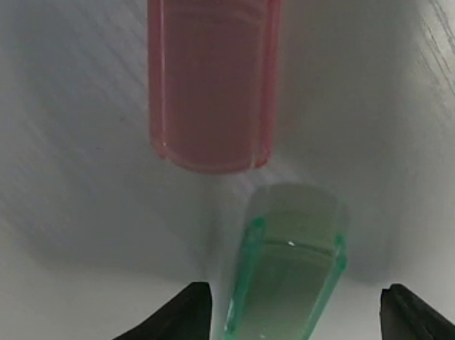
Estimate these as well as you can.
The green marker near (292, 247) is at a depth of 132 mm.
